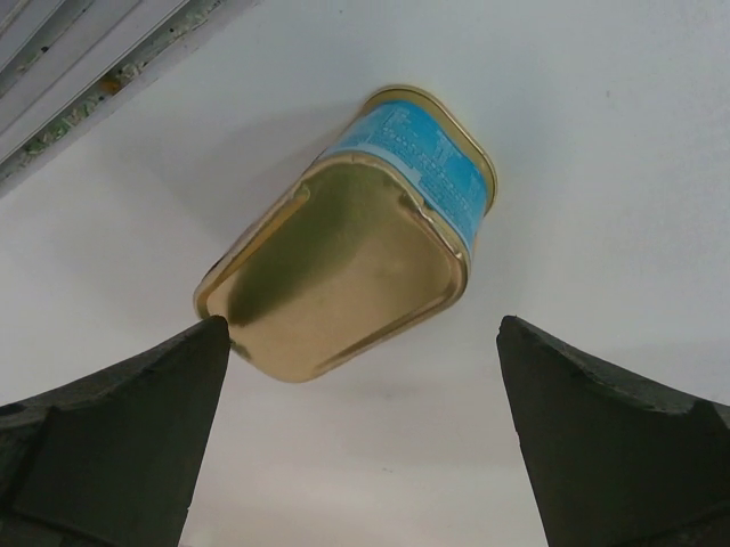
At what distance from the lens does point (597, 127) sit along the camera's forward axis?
0.13 m

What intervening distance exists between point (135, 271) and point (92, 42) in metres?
0.11

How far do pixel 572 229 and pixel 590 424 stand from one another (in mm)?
78

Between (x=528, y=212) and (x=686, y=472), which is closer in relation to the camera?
(x=686, y=472)

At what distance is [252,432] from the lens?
0.979ft

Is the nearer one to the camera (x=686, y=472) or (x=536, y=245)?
(x=686, y=472)

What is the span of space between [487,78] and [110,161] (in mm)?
164

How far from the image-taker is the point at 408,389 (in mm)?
222

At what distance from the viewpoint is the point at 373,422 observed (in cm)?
24.8

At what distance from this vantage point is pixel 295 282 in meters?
0.13

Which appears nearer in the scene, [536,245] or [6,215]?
[536,245]

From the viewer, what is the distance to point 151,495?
94mm

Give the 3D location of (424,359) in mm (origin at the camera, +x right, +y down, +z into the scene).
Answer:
(26, 40, 206)

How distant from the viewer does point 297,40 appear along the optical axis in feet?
0.46

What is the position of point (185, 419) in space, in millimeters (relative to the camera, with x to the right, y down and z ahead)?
(-46, 37, 112)

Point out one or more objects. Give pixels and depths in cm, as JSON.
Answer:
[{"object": "flat gold-blue tin", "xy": [342, 275], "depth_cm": 12.5}]

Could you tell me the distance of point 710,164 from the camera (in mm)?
125

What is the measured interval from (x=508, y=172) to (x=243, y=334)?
104 mm
